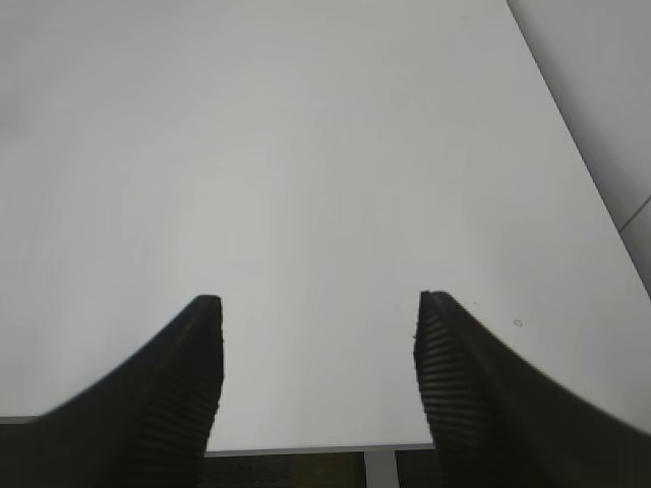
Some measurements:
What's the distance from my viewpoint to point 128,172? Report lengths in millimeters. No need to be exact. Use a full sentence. From where the picture was taken, point 128,172 is about 443 millimeters away.
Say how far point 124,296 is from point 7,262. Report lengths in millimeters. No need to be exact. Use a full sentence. The vector from point 124,296 to point 7,262 has a length of 95 millimeters.
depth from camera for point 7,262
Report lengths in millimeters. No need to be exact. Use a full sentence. From the viewpoint of this photo, point 7,262 is 382 millimeters away.
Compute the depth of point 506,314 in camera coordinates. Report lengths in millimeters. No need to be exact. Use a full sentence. The depth of point 506,314 is 393 millimeters.
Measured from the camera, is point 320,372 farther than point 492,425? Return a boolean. true
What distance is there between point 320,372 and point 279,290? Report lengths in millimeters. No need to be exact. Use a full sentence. As the crow flies, point 320,372 to point 279,290 is 72 millimeters.
